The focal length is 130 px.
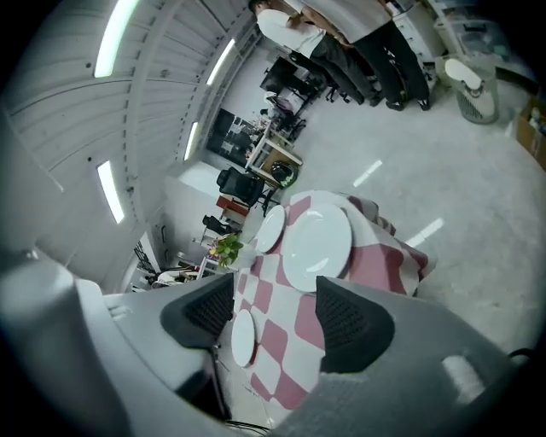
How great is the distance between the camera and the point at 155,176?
273.2 centimetres

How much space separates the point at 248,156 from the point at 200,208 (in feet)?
9.015

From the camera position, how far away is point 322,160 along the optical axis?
5.078ft

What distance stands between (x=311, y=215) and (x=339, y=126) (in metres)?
1.906

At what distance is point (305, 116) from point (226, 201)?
11.004 feet

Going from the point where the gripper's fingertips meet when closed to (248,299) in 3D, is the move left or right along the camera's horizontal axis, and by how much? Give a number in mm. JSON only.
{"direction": "left", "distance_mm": 66}

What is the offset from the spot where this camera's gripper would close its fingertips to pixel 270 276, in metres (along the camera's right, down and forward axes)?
(0.000, 0.096, 0.187)

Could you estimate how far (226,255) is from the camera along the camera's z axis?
362mm

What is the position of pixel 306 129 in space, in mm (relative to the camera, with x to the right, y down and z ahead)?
(741, -1903, 2547)

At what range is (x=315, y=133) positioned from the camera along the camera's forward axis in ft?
6.810

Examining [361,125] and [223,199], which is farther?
[223,199]

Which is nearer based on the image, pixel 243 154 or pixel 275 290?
pixel 275 290

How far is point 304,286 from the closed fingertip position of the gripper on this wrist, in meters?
0.109

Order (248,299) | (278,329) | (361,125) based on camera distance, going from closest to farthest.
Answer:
(278,329), (248,299), (361,125)

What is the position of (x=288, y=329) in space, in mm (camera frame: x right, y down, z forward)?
(25, 192, 172)

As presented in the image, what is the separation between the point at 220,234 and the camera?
3.366m

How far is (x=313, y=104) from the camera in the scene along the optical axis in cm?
294.5

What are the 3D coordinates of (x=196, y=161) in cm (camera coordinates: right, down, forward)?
(-281.7, -192.7, 414.7)

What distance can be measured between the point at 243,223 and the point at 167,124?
331.1 cm

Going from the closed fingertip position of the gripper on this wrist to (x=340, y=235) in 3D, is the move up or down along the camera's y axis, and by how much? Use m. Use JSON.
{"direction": "up", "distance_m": 0.023}

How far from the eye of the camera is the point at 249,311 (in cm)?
30.3

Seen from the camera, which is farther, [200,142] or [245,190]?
[200,142]

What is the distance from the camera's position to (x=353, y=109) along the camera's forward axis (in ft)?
4.257

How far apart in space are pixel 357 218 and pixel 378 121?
1.476 metres

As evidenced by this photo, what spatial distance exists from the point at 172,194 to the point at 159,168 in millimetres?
941

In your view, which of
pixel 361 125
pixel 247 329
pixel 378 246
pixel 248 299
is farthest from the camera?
pixel 361 125

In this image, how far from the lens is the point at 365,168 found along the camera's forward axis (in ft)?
2.994
